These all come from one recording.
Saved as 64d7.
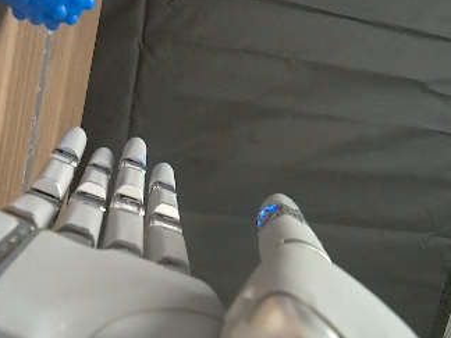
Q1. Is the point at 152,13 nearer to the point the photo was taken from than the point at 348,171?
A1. yes

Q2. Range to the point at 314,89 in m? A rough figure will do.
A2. 0.65 metres

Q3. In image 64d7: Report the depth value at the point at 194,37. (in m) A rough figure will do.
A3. 0.56 metres

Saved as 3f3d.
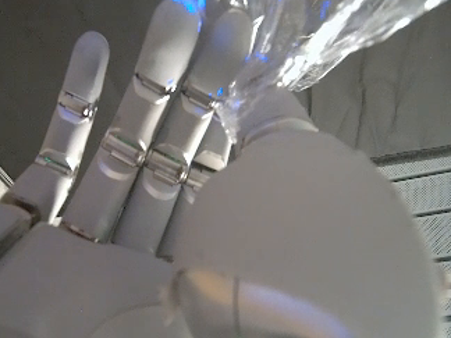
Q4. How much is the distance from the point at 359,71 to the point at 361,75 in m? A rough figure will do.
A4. 0.01 metres

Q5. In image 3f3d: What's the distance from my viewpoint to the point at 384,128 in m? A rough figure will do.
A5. 0.74 metres

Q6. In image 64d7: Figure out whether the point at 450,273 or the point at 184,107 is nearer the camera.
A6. the point at 184,107

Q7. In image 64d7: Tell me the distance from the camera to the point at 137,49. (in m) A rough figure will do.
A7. 0.53 metres

